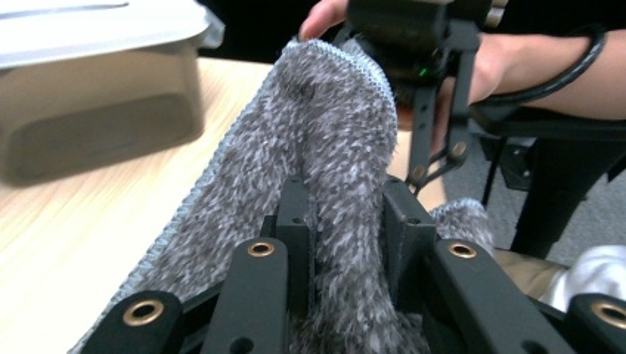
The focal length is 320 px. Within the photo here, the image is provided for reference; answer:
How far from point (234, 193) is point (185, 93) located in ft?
0.852

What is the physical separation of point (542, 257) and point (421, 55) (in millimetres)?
491

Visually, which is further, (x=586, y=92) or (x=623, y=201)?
(x=623, y=201)

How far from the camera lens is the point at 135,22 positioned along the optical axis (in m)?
0.271

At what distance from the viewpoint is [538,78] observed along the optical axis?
275 mm

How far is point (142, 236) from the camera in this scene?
269 mm

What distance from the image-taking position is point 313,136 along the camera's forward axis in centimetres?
9.8

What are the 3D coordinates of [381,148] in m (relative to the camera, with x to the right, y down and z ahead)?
(0.020, -0.008, 0.093)

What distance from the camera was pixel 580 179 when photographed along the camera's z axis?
15.94 inches

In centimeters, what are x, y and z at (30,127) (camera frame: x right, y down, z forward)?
(-24.1, -4.2, 27.1)

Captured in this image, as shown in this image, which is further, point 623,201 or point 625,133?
point 623,201

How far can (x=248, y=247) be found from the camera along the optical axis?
7.0cm

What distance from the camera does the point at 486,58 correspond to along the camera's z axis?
0.247 m

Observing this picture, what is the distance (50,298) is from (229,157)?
22.1cm

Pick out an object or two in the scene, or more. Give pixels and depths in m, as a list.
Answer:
- cloth (325, 126): 0.096 m
- box (95, 89): 0.274 m

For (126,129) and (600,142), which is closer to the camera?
(126,129)

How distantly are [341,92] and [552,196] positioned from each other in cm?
46.6

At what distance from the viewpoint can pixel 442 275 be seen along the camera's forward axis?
0.215ft
